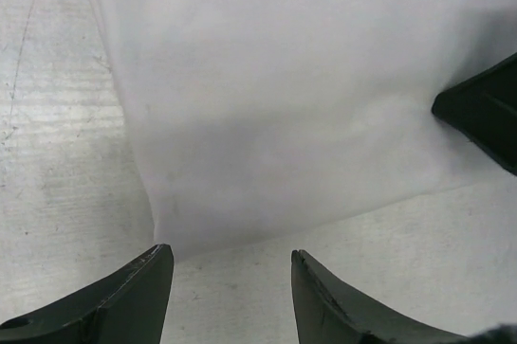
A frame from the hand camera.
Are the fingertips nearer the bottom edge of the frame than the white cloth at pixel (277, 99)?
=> yes
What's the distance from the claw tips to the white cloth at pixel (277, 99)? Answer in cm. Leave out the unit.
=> 10.6
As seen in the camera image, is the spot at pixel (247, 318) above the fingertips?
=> no
